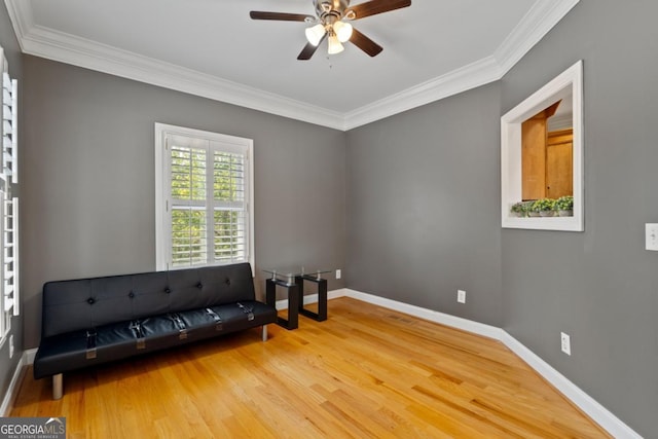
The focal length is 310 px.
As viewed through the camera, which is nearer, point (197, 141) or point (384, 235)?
point (197, 141)

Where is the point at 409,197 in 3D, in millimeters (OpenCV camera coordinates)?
(1002, -268, 3863)

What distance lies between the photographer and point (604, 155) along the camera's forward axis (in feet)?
6.00

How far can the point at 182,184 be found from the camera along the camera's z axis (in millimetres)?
3219

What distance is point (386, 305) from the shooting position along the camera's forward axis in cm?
412

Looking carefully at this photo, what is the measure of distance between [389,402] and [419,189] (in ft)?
7.91

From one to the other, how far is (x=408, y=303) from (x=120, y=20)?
12.9ft

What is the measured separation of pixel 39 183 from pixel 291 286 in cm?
236

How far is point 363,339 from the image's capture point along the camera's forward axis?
309 centimetres

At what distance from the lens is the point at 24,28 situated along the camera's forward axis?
237 centimetres

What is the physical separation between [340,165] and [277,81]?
63.8 inches

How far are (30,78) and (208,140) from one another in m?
1.44

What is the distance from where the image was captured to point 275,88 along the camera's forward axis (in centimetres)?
365

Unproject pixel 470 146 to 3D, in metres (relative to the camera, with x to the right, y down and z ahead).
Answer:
(1.48, -0.76, 3.25)

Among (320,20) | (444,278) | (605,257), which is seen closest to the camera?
(605,257)

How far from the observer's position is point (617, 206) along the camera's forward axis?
173 centimetres

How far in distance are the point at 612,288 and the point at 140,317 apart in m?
3.45

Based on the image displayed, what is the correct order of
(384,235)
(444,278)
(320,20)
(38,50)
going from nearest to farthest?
(320,20), (38,50), (444,278), (384,235)

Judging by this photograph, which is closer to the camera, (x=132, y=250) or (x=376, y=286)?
(x=132, y=250)

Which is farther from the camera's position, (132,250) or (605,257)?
(132,250)

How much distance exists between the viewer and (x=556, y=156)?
13.4 feet

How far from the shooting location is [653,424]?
1.49 metres

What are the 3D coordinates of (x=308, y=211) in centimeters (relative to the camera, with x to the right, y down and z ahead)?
(-28, -11, 432)
